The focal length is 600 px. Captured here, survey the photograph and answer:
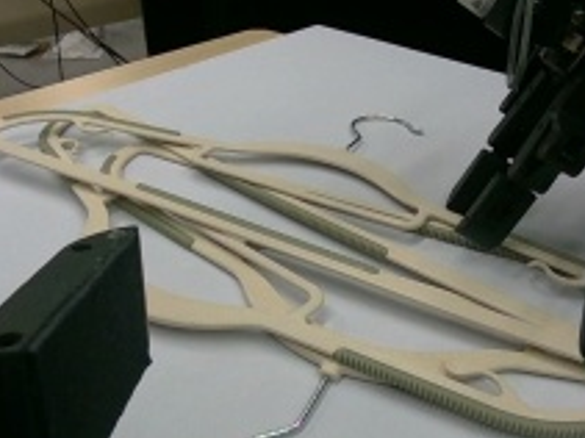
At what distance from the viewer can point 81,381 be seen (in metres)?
0.078

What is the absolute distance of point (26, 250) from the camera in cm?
32.4

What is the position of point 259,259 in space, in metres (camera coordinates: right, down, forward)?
(-0.017, 0.021, 0.313)

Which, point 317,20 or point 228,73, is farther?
point 317,20

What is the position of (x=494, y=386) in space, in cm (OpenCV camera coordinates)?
(8.4, 7.0, 24.6)

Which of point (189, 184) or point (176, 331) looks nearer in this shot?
point (176, 331)

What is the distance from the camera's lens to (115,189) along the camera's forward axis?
1.190ft

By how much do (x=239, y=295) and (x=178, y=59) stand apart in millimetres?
424

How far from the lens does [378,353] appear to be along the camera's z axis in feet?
0.836

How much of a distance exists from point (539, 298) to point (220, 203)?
18.7cm

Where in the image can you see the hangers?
[311,248]

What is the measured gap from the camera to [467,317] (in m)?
0.277

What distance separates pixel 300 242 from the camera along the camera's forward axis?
0.329 metres

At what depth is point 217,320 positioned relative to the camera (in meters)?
0.272

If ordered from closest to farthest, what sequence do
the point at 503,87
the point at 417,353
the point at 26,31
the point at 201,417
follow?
1. the point at 201,417
2. the point at 417,353
3. the point at 503,87
4. the point at 26,31

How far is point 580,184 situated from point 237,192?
0.747 feet

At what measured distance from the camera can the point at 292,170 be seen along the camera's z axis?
0.403 metres

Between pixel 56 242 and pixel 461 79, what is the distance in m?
0.391
